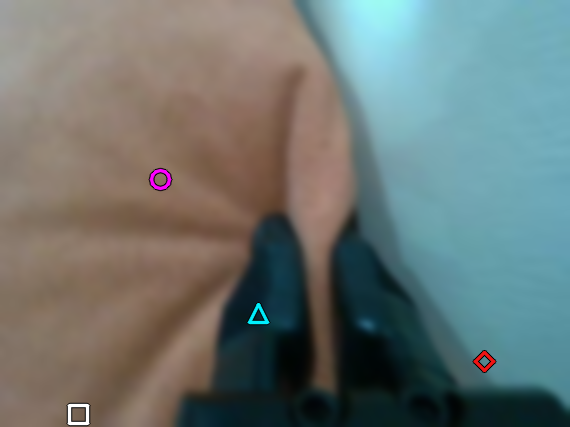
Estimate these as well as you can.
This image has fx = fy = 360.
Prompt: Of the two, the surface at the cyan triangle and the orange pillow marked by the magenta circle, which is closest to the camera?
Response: The surface at the cyan triangle.

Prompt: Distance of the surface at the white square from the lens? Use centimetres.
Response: ~8.3 cm.

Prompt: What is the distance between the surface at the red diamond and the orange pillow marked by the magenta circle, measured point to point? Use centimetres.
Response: ~9.4 cm.

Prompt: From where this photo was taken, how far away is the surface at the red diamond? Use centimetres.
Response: ~8.7 cm.

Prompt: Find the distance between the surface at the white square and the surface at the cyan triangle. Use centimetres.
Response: ~5.6 cm.

